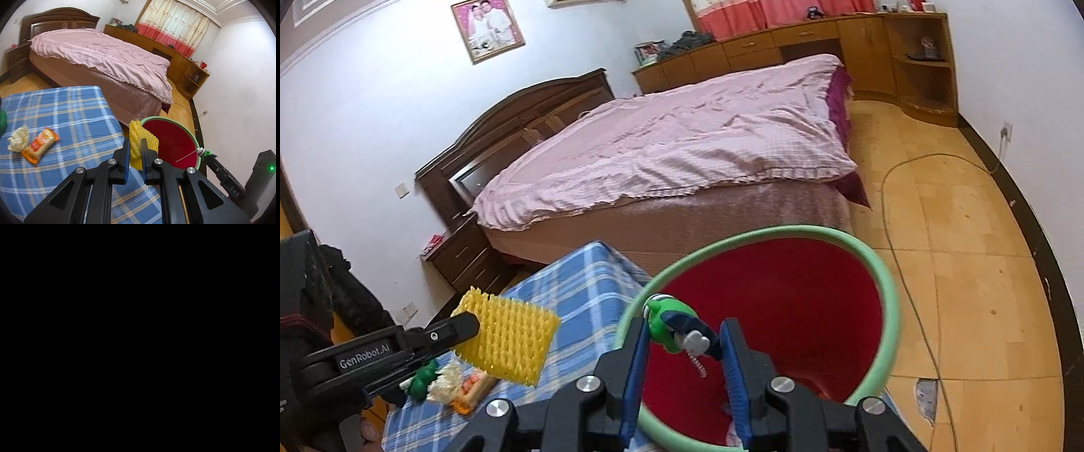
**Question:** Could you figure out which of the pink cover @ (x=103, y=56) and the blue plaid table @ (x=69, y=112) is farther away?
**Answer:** the pink cover

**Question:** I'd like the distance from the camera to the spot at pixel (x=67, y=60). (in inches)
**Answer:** 26.7 inches

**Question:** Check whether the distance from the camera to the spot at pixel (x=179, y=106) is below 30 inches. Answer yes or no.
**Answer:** no

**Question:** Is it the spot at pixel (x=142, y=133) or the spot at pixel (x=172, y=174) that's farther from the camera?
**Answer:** the spot at pixel (x=142, y=133)

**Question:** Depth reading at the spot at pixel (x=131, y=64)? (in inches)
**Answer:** 33.7 inches

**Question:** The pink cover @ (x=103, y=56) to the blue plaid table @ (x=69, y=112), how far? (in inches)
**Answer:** 26.8 inches

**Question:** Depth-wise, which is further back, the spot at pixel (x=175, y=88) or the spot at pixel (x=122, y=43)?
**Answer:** the spot at pixel (x=175, y=88)

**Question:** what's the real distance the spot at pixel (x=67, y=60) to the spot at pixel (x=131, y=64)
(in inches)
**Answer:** 22.8 inches

